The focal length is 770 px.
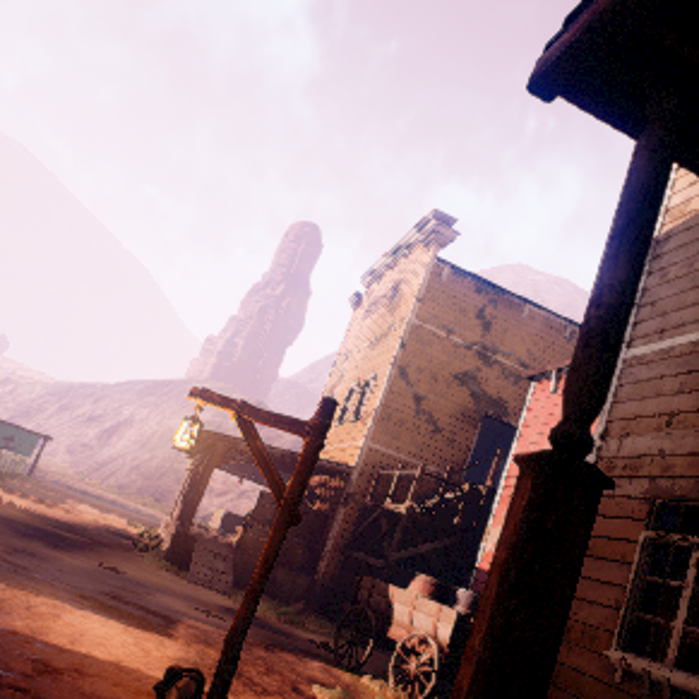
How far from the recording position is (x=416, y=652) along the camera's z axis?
1253cm

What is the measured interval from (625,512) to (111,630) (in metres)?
6.86

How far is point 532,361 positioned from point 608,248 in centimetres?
2101

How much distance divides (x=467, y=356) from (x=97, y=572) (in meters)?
12.7

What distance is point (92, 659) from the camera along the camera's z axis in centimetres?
853

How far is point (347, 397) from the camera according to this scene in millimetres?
27040

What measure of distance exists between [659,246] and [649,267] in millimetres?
281

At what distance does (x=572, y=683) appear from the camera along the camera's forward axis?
7.05m

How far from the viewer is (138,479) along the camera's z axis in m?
66.6

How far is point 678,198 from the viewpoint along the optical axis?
8.82 meters

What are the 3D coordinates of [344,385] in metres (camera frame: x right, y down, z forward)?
(0.00, 1.34, 28.75)

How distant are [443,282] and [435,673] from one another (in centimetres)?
1394

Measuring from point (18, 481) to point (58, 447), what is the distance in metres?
45.2

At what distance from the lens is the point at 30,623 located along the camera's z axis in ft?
30.3

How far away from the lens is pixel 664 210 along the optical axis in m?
8.97

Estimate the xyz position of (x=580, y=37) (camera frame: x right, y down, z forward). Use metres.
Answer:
(1.15, -1.53, 3.70)

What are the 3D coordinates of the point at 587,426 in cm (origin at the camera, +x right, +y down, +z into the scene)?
(111, 35, 345)

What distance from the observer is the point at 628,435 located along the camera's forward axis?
7841 mm
